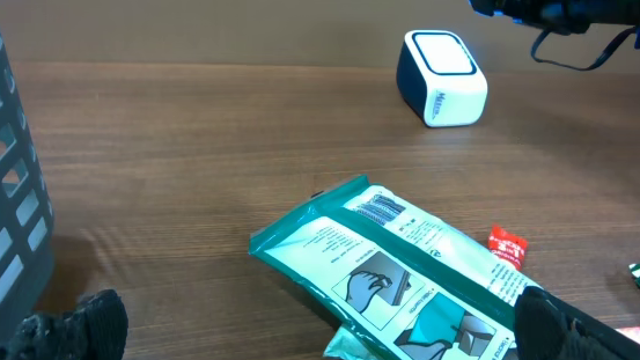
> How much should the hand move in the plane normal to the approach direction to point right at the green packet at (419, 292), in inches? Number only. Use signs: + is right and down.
[2.4, 3.7]
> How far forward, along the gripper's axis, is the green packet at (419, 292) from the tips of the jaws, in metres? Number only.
0.108
